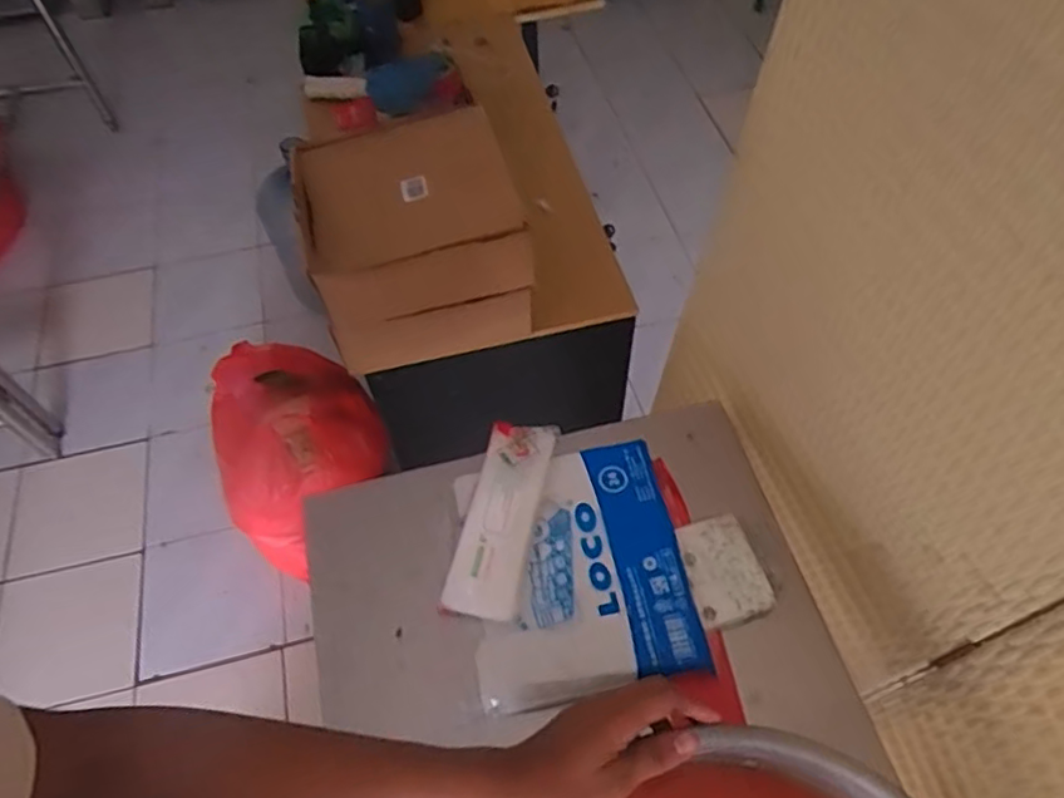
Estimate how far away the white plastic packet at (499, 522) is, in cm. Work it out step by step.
Opposite edges: (519, 426), (475, 618)
Real size: about 20.7 cm
Apparent size = sqrt((519 - 475)^2 + (618 - 426)^2) = 197 px
Focal length: about 730 px
Distance from the camera = focal length * real size / apparent size = 730 * 20.7 / 197 = 76.7 cm
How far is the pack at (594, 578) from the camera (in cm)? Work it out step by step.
Opposite edges: (556, 457), (611, 687)
Real size: about 24.1 cm
Apparent size = sqrt((611 - 556)^2 + (687 - 457)^2) = 236 px
Distance from the camera = focal length * real size / apparent size = 730 * 24.1 / 236 = 74.5 cm
